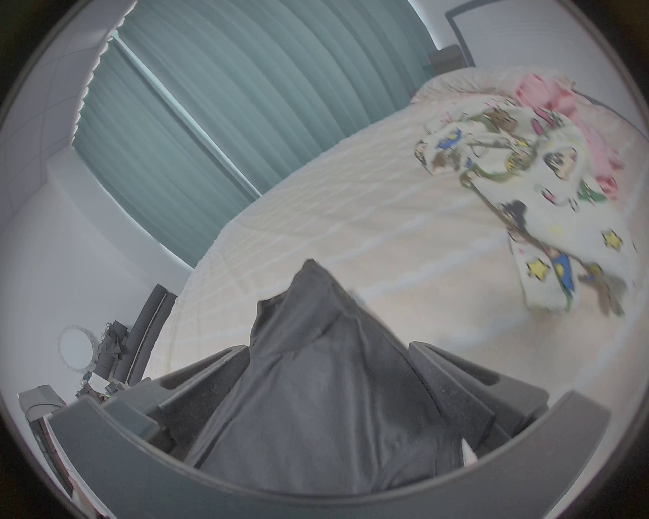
Q: How far off is the point at (x=173, y=229) from whoever took this picture, in mm? Digits only.
A: 1626
Q: Which is nearest the camera out of the point at (x=203, y=304) and the point at (x=447, y=291)?
A: point at (x=447, y=291)
Q: What is the distance between the camera and the point at (x=194, y=346), in mm? Digits only.
A: 352
Q: what is distance of the point at (x=282, y=132) to the camera
Measure in mm. Digits only.
A: 1074
Q: So how far away from us is the point at (x=187, y=326) in this picture, in mm? Digits only.
A: 460
Q: Checking: how far is the point at (x=254, y=277) from my camera right now, in mm? Digits only.
A: 380
Q: If you stretched a string from the point at (x=447, y=291) straight to the point at (x=173, y=229), how long would it be, in mm? Digits only.
A: 2401
